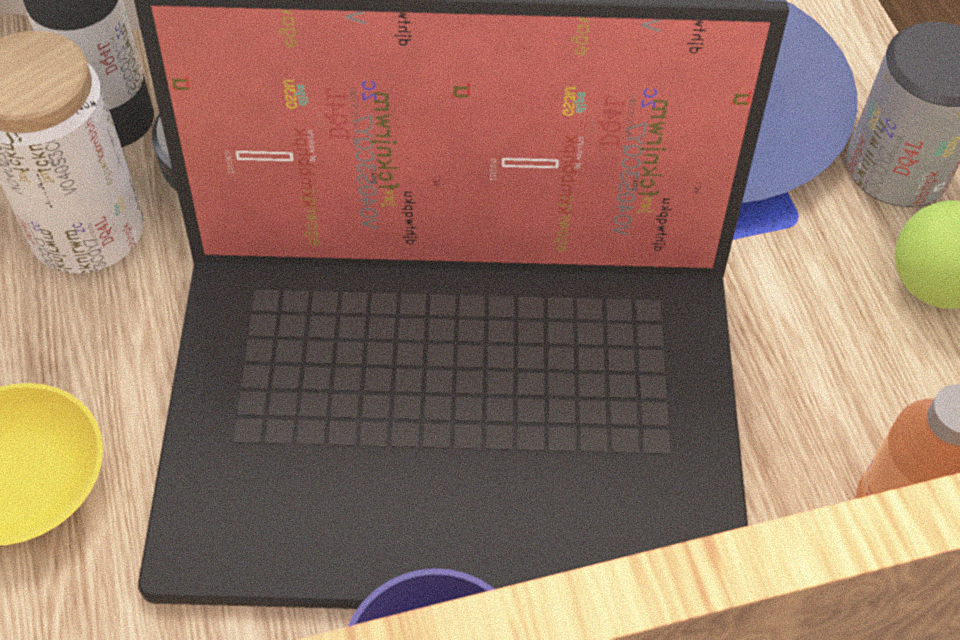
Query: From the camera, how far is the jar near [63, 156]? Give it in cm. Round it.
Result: Roughly 76 cm from the viewpoint.
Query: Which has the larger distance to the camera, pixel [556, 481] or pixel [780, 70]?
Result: Pixel [780, 70] sits farther back.
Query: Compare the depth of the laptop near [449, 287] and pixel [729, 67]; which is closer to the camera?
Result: Going with pixel [729, 67].
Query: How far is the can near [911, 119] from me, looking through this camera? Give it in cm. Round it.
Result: Around 83 cm.
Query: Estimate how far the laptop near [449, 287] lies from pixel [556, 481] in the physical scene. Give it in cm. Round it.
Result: roughly 15 cm
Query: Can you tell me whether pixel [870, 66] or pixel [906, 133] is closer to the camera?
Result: Going with pixel [906, 133].
